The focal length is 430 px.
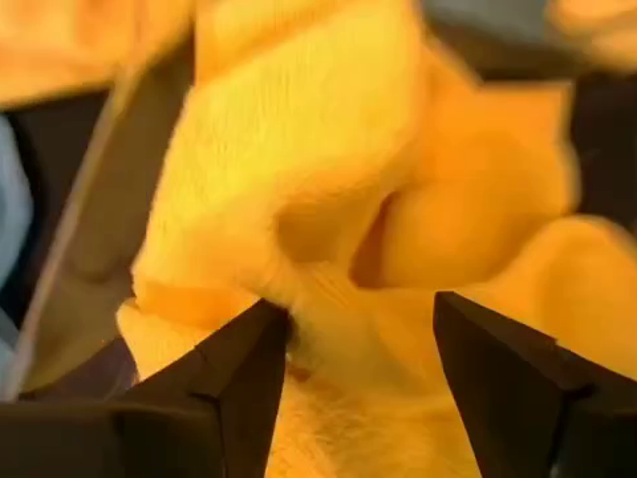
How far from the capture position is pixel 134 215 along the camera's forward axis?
213 mm

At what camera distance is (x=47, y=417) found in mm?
35

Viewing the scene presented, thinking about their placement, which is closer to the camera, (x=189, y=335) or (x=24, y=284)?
(x=189, y=335)

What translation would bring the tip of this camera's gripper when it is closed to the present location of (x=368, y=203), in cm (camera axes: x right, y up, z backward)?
(0.3, 2.9, -0.3)

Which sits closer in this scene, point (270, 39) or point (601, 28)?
point (270, 39)

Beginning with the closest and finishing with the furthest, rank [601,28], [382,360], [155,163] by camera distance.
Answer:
[382,360] < [601,28] < [155,163]

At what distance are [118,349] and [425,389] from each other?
0.575 ft

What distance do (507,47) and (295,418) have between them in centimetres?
17.6

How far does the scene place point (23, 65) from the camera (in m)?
0.195

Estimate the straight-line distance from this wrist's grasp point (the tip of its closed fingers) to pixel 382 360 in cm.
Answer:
1.2

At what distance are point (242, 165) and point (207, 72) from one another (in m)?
0.041

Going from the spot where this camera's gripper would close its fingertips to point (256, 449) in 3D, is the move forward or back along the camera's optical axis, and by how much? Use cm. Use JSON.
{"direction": "back", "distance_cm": 3.0}

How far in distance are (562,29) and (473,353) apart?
0.534 feet

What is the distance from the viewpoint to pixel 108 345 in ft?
0.732

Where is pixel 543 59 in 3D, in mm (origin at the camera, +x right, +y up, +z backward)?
(98, 78, -186)

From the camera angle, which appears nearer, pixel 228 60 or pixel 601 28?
pixel 228 60

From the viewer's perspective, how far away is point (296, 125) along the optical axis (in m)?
0.106

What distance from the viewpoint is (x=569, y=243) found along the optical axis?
0.420 ft

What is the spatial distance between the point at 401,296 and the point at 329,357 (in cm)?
2.9

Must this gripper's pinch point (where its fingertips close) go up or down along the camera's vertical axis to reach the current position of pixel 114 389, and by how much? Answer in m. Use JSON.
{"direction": "down", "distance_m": 0.059}

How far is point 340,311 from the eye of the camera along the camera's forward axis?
10.4cm

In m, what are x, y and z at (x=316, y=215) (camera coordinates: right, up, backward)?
(-0.001, 0.006, -0.108)

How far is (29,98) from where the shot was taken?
20.4 centimetres

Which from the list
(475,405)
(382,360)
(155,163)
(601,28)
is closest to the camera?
(475,405)

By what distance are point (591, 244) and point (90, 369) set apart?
0.772 ft

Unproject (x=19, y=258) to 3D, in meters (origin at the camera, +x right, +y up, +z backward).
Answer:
(-0.157, -0.010, -0.223)

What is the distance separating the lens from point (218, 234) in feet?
0.338
